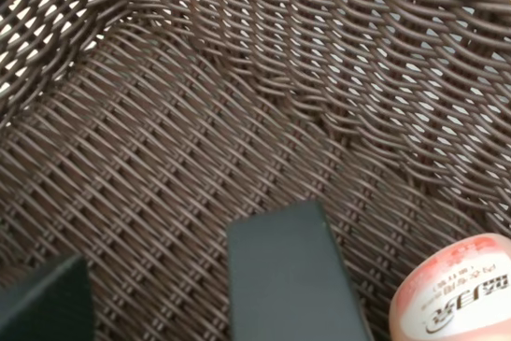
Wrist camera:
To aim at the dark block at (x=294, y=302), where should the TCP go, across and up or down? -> Left by 5 millimetres and down by 17 millimetres
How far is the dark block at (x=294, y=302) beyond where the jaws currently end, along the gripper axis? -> Roughly 15 millimetres
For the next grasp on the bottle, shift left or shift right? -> Right
